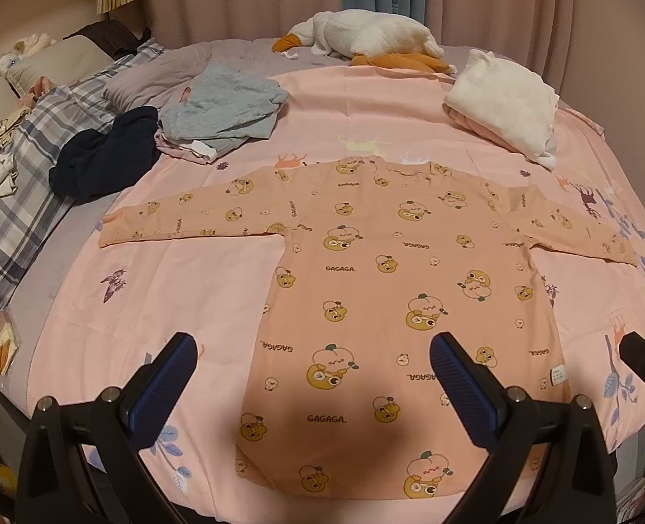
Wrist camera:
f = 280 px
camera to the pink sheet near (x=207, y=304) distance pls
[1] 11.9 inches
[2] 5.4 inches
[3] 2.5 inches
1
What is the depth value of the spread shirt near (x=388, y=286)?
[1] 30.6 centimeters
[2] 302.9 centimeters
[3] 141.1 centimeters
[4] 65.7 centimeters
1
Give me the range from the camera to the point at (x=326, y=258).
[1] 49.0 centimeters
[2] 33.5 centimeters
2
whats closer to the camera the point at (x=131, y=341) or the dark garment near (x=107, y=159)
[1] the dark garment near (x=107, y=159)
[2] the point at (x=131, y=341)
2
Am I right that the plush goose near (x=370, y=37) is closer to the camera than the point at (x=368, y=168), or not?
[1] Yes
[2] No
2
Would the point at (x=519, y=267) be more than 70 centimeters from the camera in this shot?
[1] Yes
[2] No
2
